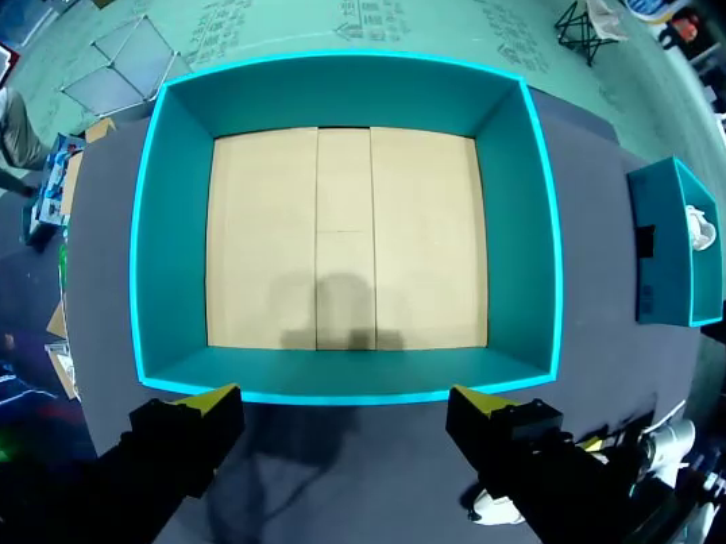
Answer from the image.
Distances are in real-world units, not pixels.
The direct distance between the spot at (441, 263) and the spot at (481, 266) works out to 2 inches.
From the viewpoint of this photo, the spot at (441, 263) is 13 inches away.
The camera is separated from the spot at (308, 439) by 13 inches.
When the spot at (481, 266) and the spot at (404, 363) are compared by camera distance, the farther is the spot at (481, 266).
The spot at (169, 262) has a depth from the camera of 9 inches.
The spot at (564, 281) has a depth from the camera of 14 inches.
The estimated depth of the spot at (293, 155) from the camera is 13 inches.
